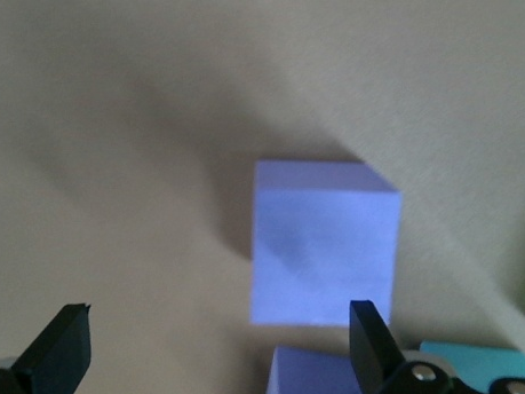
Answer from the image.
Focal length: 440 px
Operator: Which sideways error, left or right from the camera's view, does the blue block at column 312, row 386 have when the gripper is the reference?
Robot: Right.
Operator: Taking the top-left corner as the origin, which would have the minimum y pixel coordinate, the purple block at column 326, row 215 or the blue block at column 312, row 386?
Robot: The purple block.
